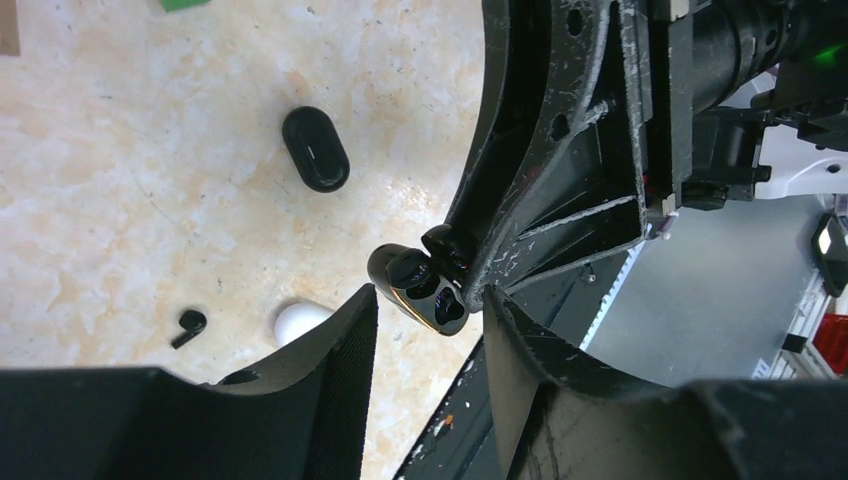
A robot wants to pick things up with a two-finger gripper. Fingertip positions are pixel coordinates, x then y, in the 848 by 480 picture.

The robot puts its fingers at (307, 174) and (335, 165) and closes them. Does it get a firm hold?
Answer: No

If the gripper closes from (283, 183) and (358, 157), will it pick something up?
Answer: Yes

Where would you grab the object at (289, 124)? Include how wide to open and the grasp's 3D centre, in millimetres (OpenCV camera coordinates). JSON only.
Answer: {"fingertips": [[278, 165], [348, 138]], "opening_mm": 60, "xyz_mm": [-92, -70, 340]}

